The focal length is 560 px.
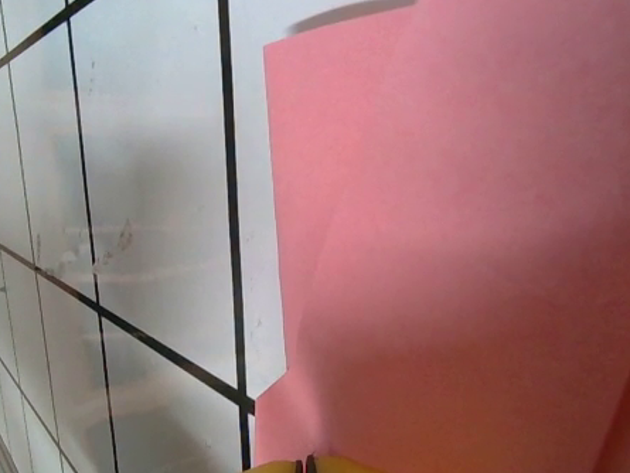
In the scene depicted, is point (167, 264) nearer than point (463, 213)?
No

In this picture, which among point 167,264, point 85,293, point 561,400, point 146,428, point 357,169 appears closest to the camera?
point 561,400

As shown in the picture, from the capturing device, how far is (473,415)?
6.9cm

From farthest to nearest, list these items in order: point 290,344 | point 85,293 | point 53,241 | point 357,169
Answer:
point 53,241
point 85,293
point 290,344
point 357,169

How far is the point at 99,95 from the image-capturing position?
0.170m

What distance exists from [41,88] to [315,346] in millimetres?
185

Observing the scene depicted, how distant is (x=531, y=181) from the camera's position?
61 millimetres

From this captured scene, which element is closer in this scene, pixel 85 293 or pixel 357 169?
pixel 357 169

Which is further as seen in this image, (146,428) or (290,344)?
(146,428)

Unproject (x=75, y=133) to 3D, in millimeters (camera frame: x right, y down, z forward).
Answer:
(-83, -35, 193)

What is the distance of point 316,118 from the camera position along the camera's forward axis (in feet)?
0.292

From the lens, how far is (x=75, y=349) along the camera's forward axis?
233 mm

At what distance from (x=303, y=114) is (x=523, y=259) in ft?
0.145

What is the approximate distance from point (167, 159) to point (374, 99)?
0.244 feet

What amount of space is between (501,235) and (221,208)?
0.070 m

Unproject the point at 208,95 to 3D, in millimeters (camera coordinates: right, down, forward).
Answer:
(-22, -29, 119)

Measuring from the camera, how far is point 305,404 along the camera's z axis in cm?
9.7

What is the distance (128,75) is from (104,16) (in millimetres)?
23

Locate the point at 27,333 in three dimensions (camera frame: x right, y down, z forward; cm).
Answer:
(-16.9, 5.7, 31.7)

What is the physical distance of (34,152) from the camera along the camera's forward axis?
244mm

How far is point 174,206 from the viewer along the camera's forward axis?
138 mm

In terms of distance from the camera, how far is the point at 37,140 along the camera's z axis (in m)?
0.237

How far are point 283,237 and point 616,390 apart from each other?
0.197ft
